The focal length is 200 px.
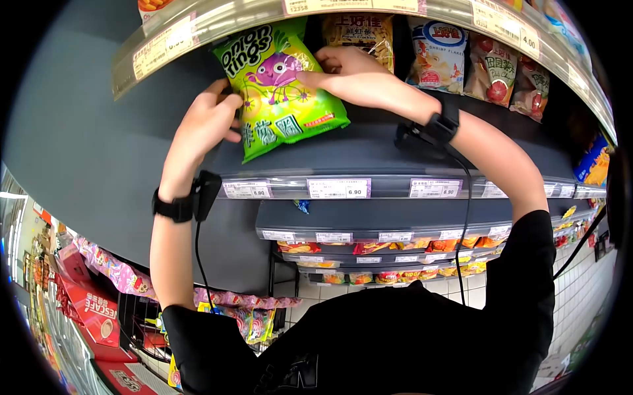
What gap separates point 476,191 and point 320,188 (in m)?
0.288

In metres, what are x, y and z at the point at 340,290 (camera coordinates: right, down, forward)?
(0.202, 0.693, 1.381)

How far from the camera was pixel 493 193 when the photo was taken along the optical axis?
26.8 cm

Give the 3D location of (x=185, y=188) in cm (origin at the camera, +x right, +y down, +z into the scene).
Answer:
(-14.4, -0.9, 19.8)

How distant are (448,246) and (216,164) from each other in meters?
0.812

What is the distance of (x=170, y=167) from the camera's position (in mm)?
182

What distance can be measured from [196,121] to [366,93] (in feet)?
0.592

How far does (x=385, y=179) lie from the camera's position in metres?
0.302

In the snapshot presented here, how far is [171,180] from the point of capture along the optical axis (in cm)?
18.3

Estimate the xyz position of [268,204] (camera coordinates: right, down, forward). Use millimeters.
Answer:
(-131, 22, 592)

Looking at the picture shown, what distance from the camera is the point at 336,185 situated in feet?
1.053

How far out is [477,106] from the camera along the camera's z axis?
1.262 ft

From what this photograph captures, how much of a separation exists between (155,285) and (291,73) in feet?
1.161

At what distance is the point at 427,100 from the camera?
16.7 cm

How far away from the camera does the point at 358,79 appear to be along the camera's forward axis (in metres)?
0.179

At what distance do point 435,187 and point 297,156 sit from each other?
0.231m

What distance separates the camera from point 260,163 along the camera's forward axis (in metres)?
0.335
